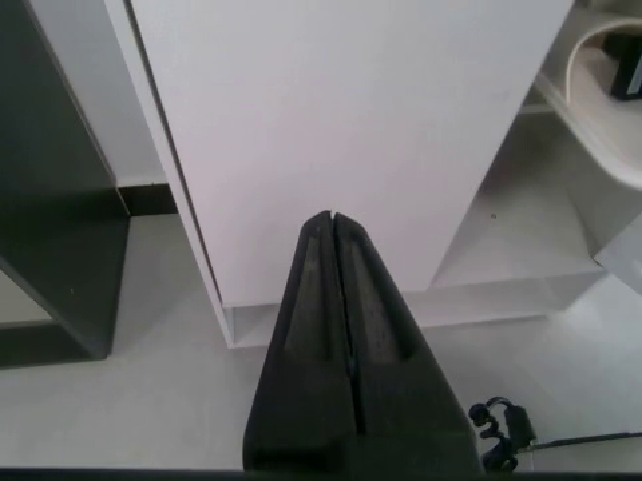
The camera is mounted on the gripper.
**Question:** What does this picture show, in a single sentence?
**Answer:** It shows a black gripper in front of a white cabinet with open white shelving beside it, seen from above a light grey floor.

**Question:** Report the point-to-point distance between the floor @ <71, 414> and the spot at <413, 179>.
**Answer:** approximately 573 millimeters

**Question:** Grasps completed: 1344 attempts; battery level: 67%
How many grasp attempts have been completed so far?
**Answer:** 1344 attempts

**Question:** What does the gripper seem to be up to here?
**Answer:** Perhaps approaching a white cabinet; the task isn't clear

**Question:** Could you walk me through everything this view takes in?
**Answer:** A black two-fingered gripper points forward toward a plain white cabinet panel standing on a pale grey floor. To the right is an open white shelf area with a rounded white object holding something black, and a dark frame stands on the left. A small black object with a cable lies on the floor at the lower right.

